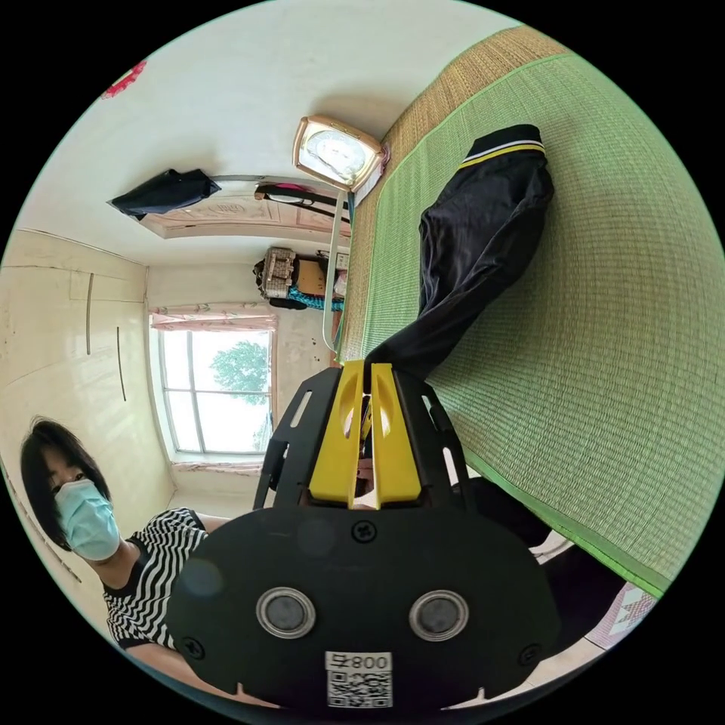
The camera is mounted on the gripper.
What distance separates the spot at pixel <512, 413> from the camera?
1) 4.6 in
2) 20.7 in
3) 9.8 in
3)
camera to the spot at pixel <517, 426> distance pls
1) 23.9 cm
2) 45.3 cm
1)
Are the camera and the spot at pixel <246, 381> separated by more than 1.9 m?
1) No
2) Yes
2)
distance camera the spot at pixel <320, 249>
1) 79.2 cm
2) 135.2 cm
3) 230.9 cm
3)
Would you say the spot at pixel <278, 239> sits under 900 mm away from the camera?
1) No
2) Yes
1)
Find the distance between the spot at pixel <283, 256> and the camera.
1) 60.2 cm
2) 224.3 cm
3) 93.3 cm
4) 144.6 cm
2)
